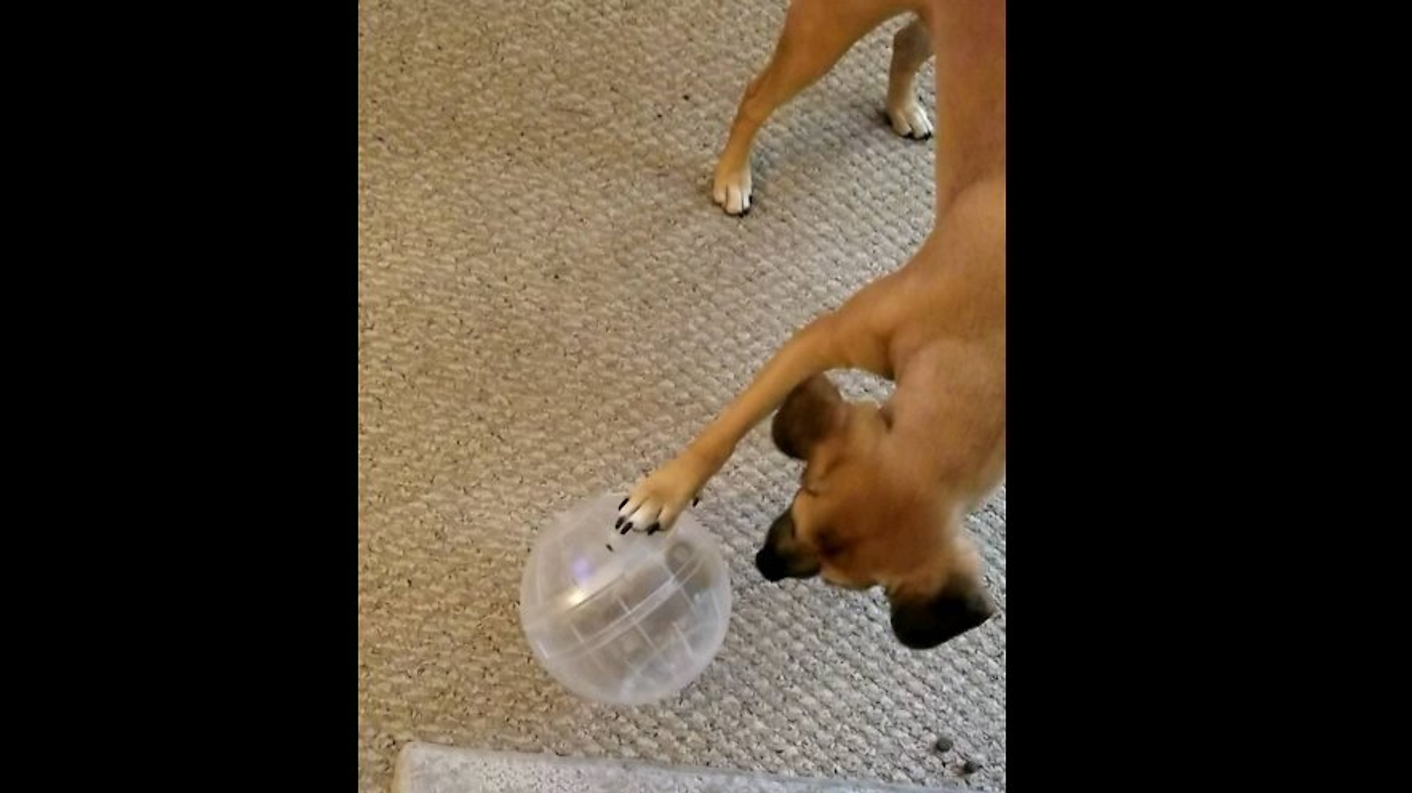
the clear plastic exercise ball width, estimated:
18 centimeters
